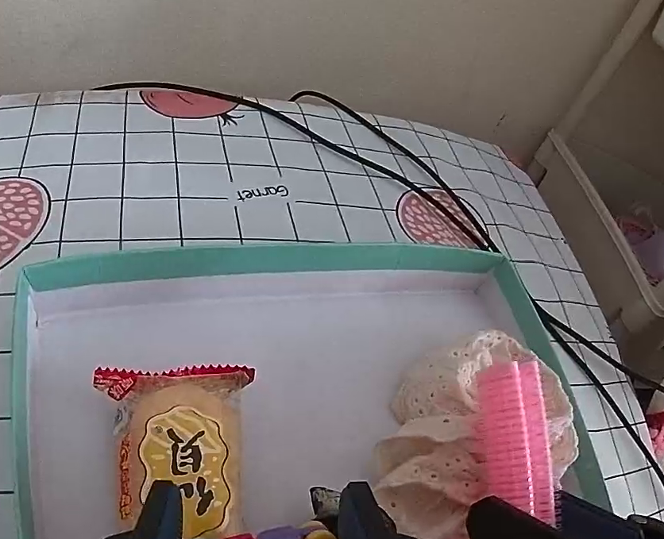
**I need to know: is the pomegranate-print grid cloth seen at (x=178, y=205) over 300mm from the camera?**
No.

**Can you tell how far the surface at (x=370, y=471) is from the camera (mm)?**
Estimated at 180mm.

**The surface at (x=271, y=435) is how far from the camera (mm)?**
Estimated at 175mm.

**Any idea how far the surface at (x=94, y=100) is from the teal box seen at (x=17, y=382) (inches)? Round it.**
~8in

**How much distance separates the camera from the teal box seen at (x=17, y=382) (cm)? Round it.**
Depth: 13cm.

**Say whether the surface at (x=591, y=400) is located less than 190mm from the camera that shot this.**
No.

